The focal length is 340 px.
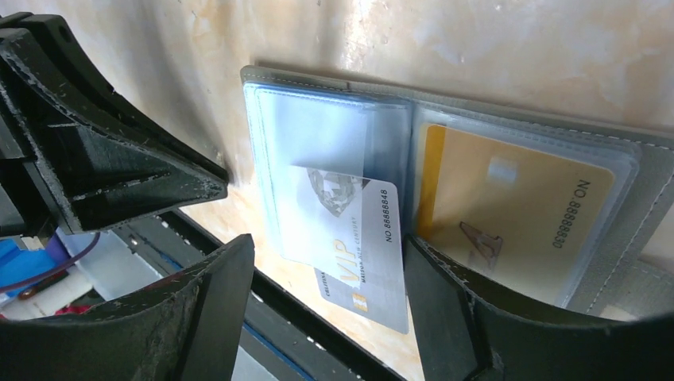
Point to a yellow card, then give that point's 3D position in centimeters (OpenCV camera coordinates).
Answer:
[509,198], at (6.0, 0.2, 12.0)

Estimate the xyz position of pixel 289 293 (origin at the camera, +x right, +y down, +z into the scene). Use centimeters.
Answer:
(-3.8, 7.9, 27.0)

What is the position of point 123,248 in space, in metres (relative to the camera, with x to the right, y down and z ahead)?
(-0.296, 0.078, 0.472)

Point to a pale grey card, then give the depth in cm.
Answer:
[350, 238], 15.7 cm

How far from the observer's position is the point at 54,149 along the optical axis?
0.541 ft

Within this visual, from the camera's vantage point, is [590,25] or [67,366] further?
[590,25]

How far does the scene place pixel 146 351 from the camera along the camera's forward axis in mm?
64

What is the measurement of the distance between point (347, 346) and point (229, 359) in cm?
16.3

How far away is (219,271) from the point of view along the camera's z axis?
4.07 inches

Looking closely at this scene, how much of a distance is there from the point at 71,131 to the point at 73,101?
0.019 m

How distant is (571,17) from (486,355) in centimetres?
8.6

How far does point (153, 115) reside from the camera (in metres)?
0.243

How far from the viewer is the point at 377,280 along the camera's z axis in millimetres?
163

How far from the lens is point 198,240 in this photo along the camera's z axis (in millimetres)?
320

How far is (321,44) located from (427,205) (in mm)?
77

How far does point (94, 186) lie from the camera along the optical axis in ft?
0.604

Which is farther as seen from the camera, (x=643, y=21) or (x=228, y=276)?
(x=228, y=276)

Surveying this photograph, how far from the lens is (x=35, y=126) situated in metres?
0.154

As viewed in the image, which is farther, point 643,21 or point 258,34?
point 258,34
